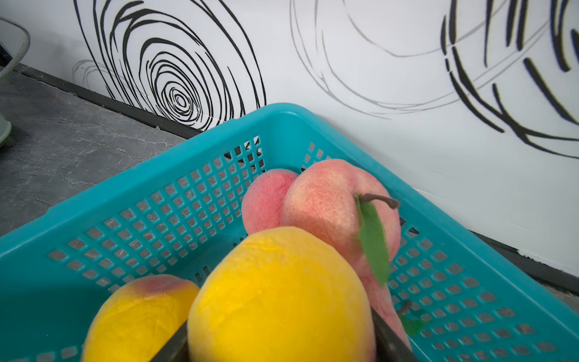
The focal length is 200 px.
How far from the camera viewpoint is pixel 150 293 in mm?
132

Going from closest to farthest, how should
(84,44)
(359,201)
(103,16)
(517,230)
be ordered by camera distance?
(359,201) → (517,230) → (103,16) → (84,44)

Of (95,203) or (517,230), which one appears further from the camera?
(517,230)

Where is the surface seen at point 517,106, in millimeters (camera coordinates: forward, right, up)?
(188, 219, 64)

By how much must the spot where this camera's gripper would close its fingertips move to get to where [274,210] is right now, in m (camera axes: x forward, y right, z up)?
(0.078, -0.008, 0.027)

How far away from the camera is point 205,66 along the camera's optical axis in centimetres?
28.0

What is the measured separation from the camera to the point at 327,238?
0.113 metres

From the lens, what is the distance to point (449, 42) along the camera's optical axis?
0.176 metres

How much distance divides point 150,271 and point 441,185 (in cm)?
34.2

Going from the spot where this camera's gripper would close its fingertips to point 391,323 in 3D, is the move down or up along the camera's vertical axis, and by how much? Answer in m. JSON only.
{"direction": "down", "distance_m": 0.023}

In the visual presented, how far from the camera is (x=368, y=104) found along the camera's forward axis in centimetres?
23.5

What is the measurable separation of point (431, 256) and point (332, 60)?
196 millimetres

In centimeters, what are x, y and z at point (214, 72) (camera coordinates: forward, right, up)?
(28.1, -9.6, 14.0)

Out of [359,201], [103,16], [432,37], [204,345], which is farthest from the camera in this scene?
[103,16]

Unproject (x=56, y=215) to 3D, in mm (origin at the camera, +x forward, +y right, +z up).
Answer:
(125, -141, -20)

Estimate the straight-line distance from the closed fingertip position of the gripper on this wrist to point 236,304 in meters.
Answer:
0.038

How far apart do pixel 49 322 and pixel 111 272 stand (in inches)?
1.56

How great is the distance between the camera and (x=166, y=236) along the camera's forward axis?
18.7 cm

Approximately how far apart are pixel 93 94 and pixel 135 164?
0.763 ft

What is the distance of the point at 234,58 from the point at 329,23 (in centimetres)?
12.4

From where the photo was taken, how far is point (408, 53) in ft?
0.628

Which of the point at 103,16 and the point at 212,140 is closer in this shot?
the point at 212,140

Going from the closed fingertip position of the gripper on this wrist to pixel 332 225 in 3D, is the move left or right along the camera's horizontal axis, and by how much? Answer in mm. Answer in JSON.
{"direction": "right", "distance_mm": 27}

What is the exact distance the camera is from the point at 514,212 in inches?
9.74

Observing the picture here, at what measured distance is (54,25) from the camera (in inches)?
12.86

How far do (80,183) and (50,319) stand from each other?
19.0 cm

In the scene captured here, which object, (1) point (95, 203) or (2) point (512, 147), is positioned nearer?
(1) point (95, 203)
